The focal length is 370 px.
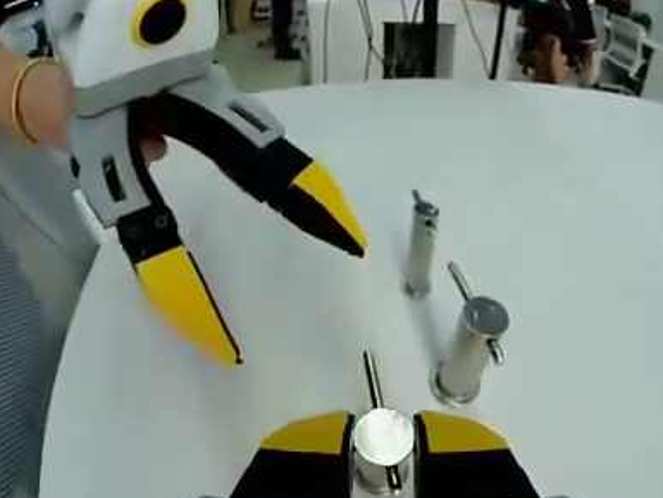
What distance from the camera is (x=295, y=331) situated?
0.206 m

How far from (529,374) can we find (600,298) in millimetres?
89

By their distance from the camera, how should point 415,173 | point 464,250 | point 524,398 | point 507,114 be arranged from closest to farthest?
point 524,398 → point 464,250 → point 415,173 → point 507,114

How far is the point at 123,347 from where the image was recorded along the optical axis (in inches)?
7.97

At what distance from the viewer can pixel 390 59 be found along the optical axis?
6.780ft

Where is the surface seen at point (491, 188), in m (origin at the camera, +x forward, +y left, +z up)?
(0.294, -0.139, 0.053)

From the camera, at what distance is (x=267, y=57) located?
331.2 cm

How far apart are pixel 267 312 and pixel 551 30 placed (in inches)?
94.72

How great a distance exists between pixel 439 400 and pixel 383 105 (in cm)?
36.9

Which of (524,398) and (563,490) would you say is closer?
(563,490)

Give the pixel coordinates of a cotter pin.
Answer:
(372,379)

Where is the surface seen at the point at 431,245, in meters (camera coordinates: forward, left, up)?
(0.188, -0.053, 0.002)

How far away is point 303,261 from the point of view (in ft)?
0.808

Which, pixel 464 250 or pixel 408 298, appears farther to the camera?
pixel 464 250

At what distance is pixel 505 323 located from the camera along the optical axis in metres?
0.125

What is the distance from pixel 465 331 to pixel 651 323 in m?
0.179

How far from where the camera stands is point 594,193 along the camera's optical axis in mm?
284

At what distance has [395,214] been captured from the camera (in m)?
0.276
